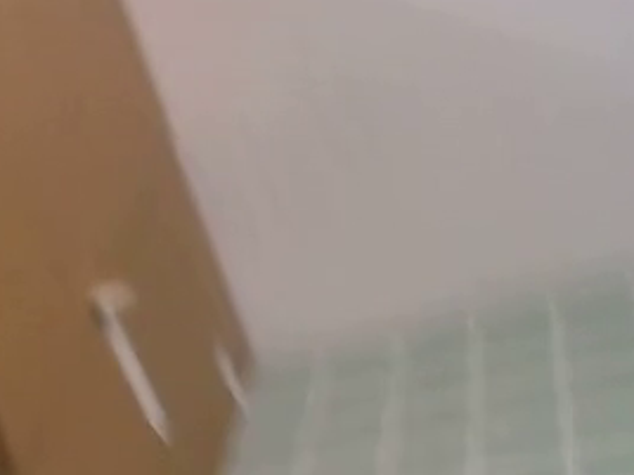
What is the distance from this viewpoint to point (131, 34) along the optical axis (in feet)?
2.695

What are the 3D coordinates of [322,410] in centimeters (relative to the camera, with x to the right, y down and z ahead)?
(0.3, 9.8, 80.1)

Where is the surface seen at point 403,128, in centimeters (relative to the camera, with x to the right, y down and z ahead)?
(5.1, -6.4, 84.0)

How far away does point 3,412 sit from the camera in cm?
53.4

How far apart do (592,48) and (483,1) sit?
0.067 metres

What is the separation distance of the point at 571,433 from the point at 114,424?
0.222m

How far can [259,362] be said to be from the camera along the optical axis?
2.901 feet

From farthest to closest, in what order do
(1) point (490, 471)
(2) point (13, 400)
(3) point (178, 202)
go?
(3) point (178, 202) > (1) point (490, 471) > (2) point (13, 400)

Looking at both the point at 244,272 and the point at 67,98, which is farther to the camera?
the point at 244,272

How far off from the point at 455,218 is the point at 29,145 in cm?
31.0

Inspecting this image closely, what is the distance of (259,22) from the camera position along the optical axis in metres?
0.822

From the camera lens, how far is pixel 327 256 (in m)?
0.880

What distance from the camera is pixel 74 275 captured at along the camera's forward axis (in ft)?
2.111

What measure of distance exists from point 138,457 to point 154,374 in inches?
2.44

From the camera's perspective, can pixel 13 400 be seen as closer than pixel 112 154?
Yes

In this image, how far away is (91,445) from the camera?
2.008ft

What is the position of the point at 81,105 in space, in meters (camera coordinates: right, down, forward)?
(-0.115, -0.065, 0.709)

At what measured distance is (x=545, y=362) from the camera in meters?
0.765

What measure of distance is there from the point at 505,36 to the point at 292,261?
192mm

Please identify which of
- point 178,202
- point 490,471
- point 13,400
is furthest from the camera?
point 178,202

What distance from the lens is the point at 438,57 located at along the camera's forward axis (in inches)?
32.29

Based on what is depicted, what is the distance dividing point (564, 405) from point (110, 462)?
0.775ft

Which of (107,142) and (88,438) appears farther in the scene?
(107,142)
